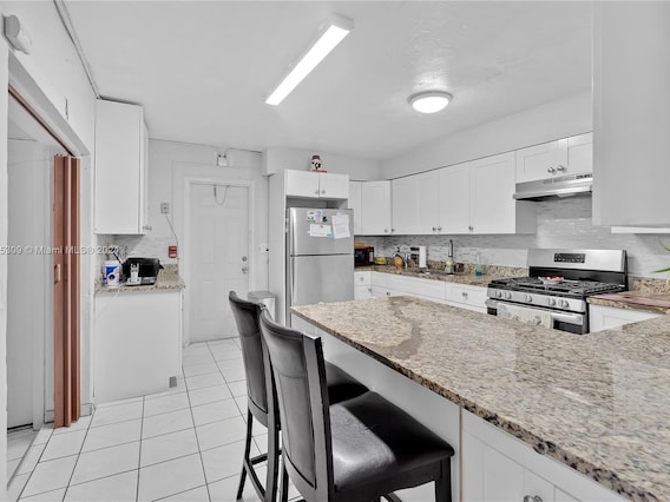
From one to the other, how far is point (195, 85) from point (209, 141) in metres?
1.66

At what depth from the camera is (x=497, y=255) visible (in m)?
3.98

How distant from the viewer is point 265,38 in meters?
2.21

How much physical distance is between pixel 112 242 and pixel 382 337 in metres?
3.73

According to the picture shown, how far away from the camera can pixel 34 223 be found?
2.29 metres

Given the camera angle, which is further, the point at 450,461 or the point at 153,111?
the point at 153,111

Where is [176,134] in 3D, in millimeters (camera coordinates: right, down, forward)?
(-1774, -1303, 4203)

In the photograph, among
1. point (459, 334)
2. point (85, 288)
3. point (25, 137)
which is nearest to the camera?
point (459, 334)

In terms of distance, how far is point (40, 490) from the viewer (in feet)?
6.39

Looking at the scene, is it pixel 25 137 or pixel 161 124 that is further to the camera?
pixel 161 124

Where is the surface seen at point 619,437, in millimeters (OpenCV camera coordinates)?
(524, 344, 665)

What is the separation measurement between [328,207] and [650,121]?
14.7ft

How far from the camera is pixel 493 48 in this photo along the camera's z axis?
2269mm

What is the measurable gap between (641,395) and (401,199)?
4.20 metres

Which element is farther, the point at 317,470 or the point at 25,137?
the point at 25,137

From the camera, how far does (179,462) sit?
218 cm

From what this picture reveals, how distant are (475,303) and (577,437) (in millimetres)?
2948

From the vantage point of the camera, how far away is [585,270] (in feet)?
10.2

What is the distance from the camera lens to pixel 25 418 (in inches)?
92.9

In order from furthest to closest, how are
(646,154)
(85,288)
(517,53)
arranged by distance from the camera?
1. (85,288)
2. (517,53)
3. (646,154)

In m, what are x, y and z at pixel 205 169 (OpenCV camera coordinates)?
(-1.59, -1.01, 4.62)

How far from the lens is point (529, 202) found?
3.50 m

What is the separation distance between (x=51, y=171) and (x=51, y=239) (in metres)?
0.45
